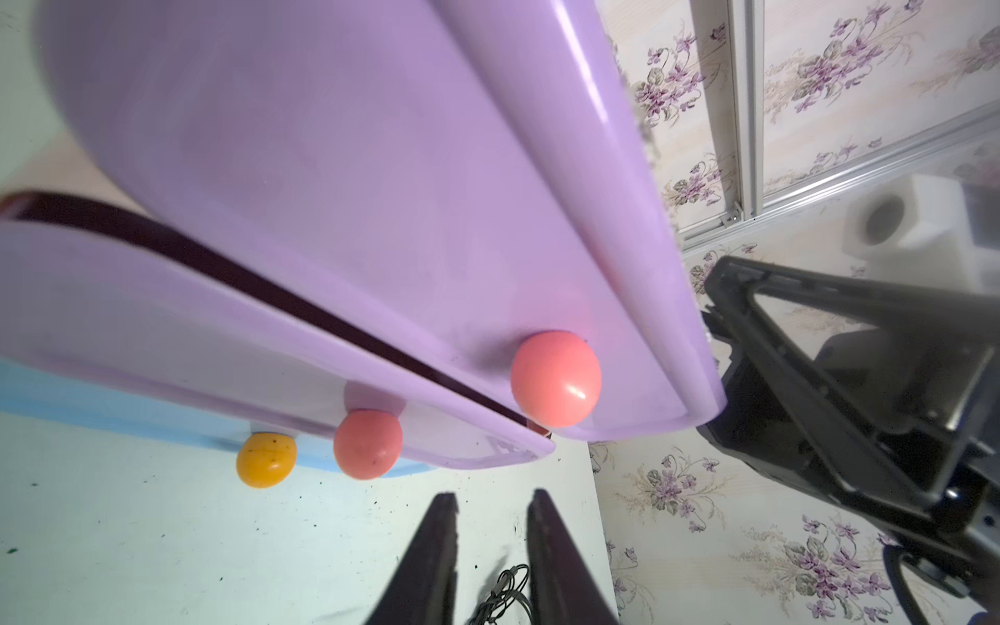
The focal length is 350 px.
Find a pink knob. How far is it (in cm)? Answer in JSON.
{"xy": [557, 387], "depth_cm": 8.1}
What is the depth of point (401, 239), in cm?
6.0
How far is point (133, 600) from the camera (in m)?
0.14
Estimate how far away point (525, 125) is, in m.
0.05
